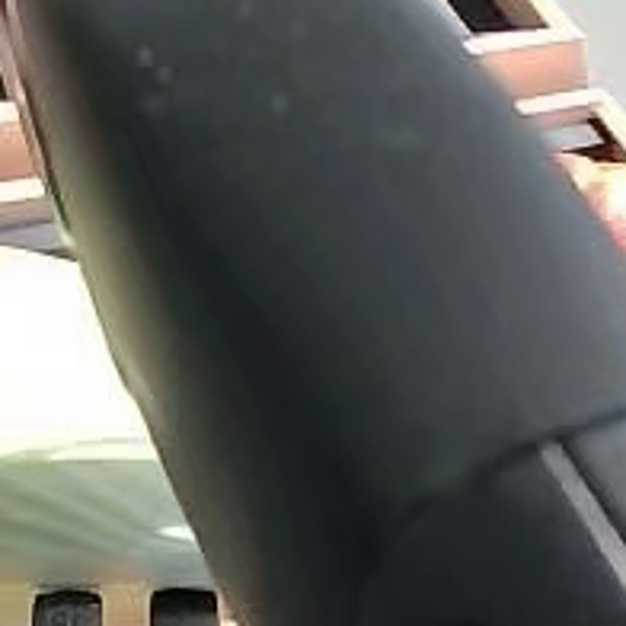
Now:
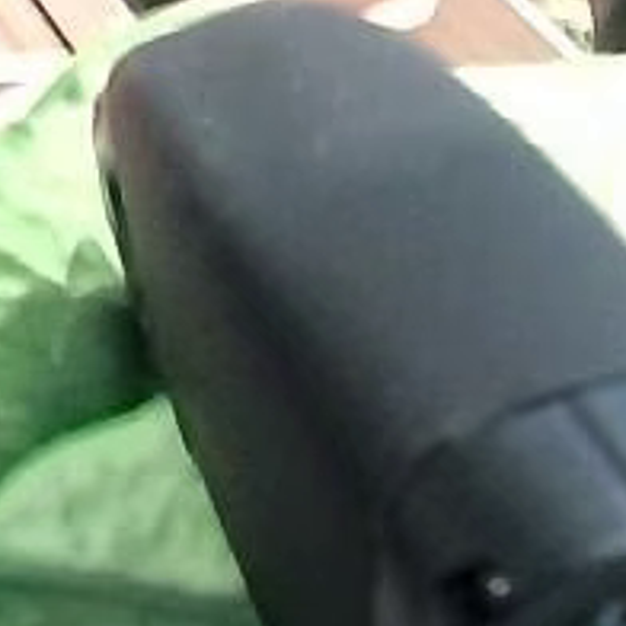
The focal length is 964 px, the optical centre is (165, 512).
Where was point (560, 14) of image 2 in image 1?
hidden
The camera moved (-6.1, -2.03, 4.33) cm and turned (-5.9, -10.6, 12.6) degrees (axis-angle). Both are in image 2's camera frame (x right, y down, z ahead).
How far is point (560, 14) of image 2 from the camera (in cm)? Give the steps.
Match in image 1: hidden, so can't triangulate
Estimated depth ≈ 55.4 cm
